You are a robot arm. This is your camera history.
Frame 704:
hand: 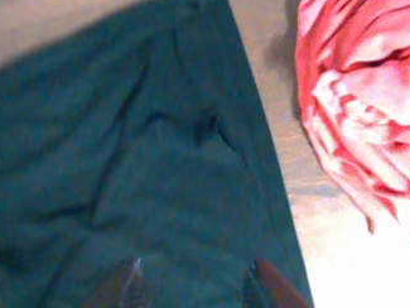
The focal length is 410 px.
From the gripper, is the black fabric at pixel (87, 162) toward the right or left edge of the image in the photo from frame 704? left
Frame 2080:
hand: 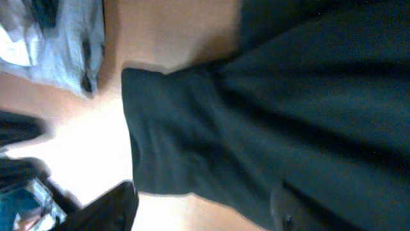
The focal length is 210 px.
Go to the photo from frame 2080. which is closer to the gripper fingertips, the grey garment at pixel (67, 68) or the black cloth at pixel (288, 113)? black cloth
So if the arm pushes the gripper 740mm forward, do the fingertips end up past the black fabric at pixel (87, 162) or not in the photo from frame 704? Yes.
